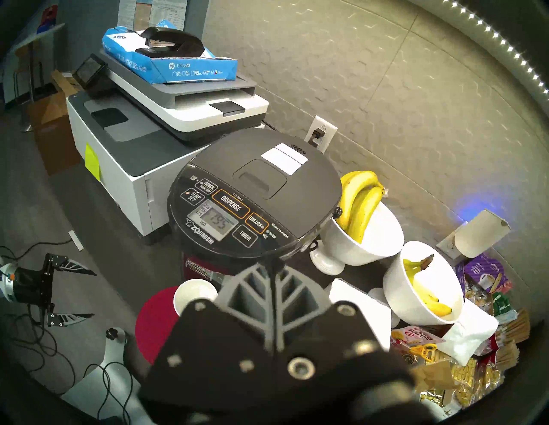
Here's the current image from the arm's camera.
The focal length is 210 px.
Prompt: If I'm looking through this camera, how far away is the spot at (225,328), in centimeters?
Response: About 6.5 centimeters

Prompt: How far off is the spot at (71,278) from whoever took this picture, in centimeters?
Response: About 88.8 centimeters

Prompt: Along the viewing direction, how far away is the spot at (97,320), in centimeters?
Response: About 92.2 centimeters

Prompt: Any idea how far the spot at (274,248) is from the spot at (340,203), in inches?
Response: About 12.7 inches

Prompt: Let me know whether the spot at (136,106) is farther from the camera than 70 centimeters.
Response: No

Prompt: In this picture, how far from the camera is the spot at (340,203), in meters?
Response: About 0.489 meters

